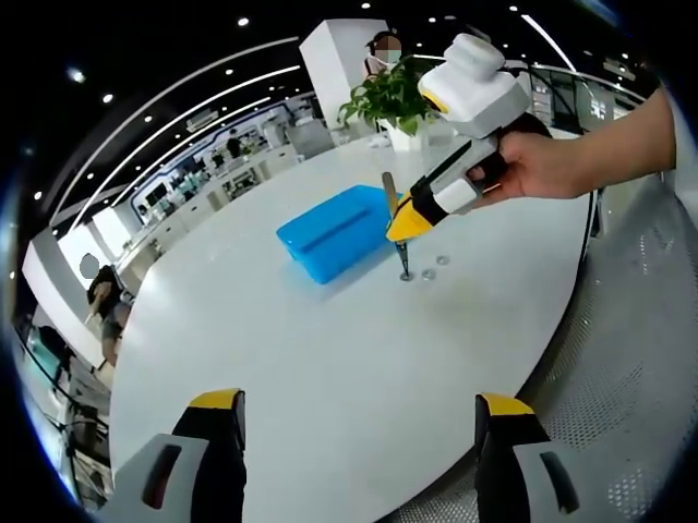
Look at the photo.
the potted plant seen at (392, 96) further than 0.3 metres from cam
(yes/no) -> Yes
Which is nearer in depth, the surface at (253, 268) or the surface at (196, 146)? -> The surface at (253, 268)
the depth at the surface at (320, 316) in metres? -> 0.26 metres
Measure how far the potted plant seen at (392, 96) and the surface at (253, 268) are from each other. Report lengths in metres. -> 0.60 metres
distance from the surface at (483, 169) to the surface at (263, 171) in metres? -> 2.83 metres
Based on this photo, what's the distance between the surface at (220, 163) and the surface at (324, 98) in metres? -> 2.69 metres
